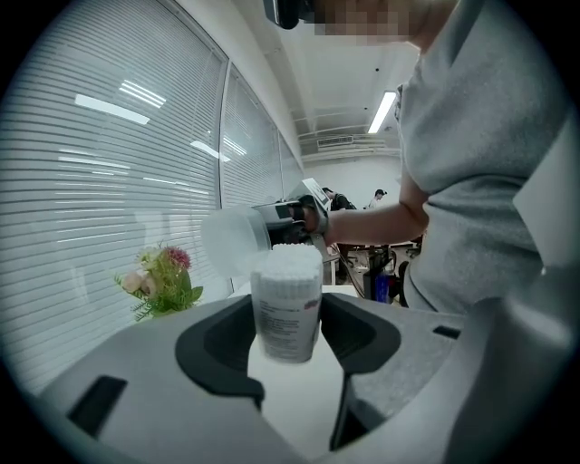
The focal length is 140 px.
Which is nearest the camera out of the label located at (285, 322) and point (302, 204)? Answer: the label located at (285, 322)
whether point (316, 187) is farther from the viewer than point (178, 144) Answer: no
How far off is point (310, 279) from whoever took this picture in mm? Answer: about 69 millimetres
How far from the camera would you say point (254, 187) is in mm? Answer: about 1032 millimetres
